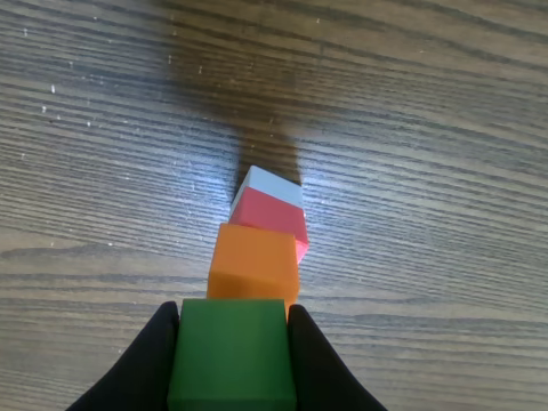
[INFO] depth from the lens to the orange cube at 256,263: 0.11 metres.
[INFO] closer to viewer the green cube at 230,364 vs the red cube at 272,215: The green cube.
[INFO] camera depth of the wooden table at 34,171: 0.17 metres.
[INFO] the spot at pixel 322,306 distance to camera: 0.21 metres.
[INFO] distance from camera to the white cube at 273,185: 0.16 metres.
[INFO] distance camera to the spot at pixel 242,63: 0.15 metres.
